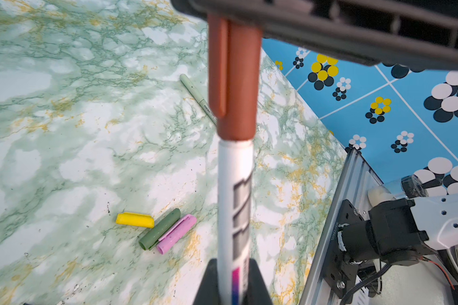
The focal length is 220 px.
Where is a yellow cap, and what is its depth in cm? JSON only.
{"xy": [132, 219], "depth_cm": 25.5}
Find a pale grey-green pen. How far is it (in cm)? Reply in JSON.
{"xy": [185, 79], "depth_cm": 40.2}
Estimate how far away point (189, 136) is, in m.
0.364
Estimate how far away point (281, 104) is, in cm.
56.5
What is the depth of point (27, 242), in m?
0.208
